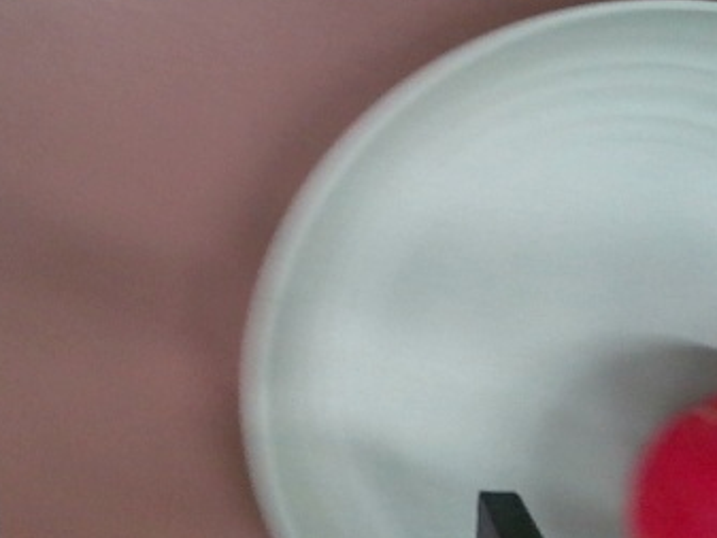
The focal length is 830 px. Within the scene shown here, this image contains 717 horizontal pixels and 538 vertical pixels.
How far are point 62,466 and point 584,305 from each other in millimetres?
181

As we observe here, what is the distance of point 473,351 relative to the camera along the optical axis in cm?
26.4

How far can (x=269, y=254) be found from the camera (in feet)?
0.86

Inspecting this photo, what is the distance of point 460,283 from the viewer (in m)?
0.26

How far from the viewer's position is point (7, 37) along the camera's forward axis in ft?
0.82

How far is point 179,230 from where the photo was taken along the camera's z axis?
263 millimetres

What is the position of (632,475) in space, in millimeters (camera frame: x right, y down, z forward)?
(86, 65, 272)

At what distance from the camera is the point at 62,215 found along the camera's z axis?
0.861 feet

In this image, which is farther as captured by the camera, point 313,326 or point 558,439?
point 558,439

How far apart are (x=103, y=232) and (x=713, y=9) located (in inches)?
7.51

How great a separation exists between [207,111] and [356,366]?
0.09 m

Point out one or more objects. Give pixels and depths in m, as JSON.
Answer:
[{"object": "green plate", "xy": [528, 207], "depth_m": 0.256}]

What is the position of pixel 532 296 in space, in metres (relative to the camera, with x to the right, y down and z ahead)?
(0.053, 0.008, 0.261)

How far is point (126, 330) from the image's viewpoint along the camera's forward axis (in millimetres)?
270

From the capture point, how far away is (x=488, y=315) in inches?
10.32

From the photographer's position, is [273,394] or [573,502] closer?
[273,394]

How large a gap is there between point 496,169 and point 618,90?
0.136 feet

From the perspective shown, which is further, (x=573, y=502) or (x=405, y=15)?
(x=573, y=502)
